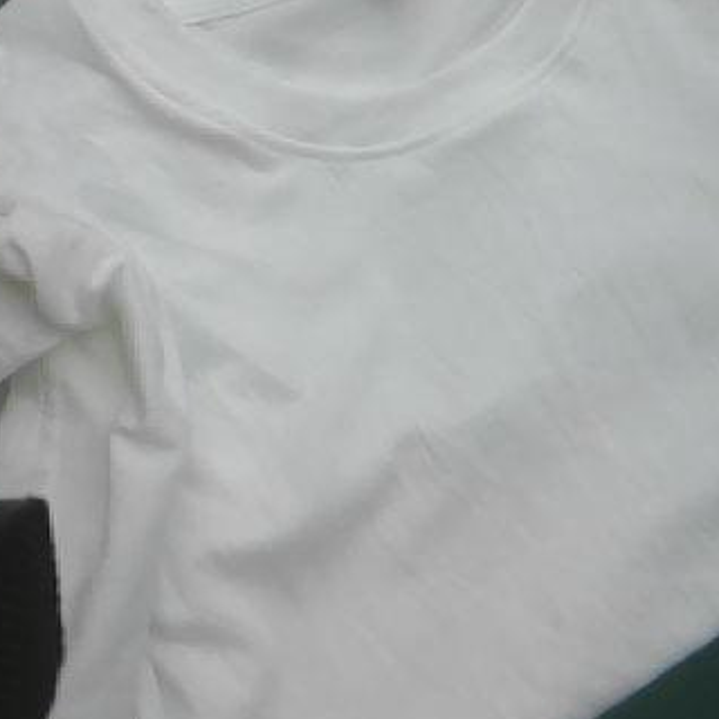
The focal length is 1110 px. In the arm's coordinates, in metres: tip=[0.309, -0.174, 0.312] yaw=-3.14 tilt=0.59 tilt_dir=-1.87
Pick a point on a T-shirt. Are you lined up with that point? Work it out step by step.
T-shirt: at (425, 272)
Going straight down, the gripper lands at: (291, 531)
Offset right in the picture ≈ 0.043 m
Offset up in the picture ≈ 0.081 m
Picture right, in the arm's axes = (cos(yaw), sin(yaw)) = (cos(-3.14), sin(-3.14)) = (-1.000, -0.002)
Picture up, in the arm's axes = (-sin(yaw), cos(yaw)) = (0.002, -1.000)
Move = offset right · picture right + offset up · picture up = 0.043 · (-1.000, -0.002) + 0.081 · (0.002, -1.000) = (-0.043, -0.081) m
New position = tip + move = (0.309, -0.174) + (-0.043, -0.081) = (0.266, -0.255) m
Length of the move = √((-0.043)² + (-0.081)²) = 0.092 m
Lined up (within 0.02 m)? 0.092 ≥ 0.02, so no
